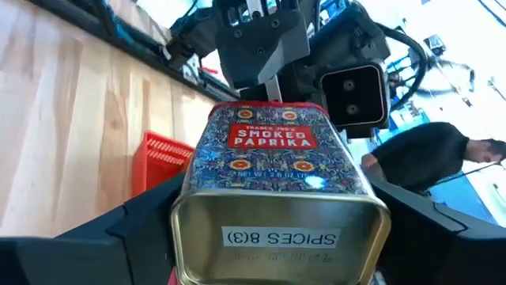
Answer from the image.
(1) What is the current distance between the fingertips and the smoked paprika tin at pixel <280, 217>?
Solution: I'd put it at 35 millimetres.
